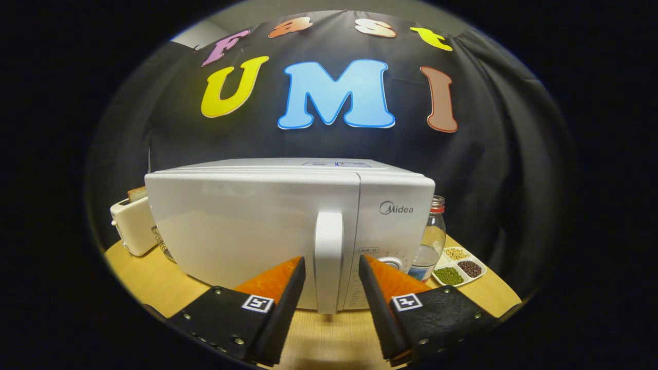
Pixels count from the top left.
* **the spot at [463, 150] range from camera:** 42.8 centimeters.
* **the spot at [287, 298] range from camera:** 7.8 centimeters.
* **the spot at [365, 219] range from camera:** 13.4 centimeters.
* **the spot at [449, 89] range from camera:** 37.6 centimeters.
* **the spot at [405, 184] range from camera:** 12.4 centimeters.
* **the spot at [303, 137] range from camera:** 46.4 centimeters.
